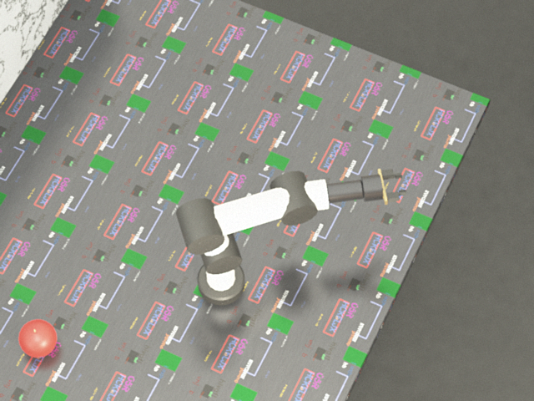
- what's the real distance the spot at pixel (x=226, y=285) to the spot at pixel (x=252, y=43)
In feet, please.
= 2.2
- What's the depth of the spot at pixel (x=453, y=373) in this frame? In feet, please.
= 12.8
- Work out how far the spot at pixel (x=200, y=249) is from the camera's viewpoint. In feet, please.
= 10.0
